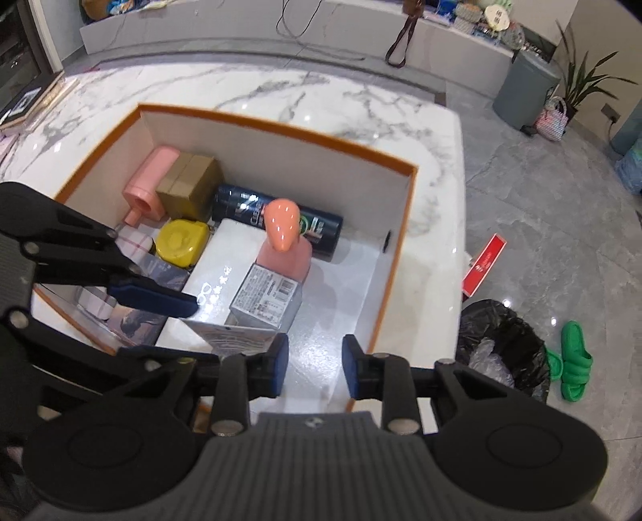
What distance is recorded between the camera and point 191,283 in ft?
0.836

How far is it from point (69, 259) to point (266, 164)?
0.678ft

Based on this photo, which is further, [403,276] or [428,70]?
[428,70]

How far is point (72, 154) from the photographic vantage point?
36.9cm

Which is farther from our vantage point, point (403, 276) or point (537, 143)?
point (537, 143)

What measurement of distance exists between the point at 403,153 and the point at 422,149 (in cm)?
3.5

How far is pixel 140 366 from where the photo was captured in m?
0.103

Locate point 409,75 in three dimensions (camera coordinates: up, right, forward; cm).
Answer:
(99.0, 47.6, 124.8)

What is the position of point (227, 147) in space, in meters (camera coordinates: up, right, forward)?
(0.119, -0.087, 0.268)

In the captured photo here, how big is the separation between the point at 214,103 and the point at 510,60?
5.044ft

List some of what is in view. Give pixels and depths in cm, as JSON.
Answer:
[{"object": "labelled carton", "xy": [267, 299], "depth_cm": 23.3}, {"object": "orange-rimmed box", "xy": [277, 124], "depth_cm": 22.8}]

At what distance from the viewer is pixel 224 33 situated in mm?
1341

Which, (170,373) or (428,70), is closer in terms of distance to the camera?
(170,373)

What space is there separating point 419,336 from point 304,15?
1.684 m

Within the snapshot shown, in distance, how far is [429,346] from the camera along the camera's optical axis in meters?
0.272

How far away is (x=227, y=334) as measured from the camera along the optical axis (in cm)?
17.1

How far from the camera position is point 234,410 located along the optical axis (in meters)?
0.063

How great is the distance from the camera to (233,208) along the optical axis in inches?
11.38
